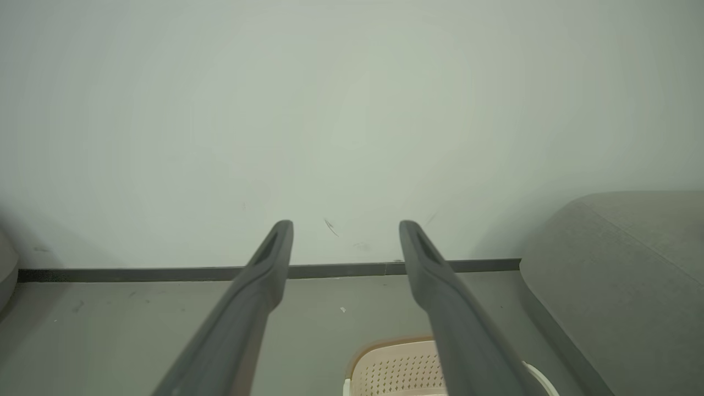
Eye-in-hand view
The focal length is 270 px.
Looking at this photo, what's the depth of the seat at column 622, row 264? 16.8 in
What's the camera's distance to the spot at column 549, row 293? 21.6 in
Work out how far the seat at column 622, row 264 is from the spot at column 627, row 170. 13.5 in
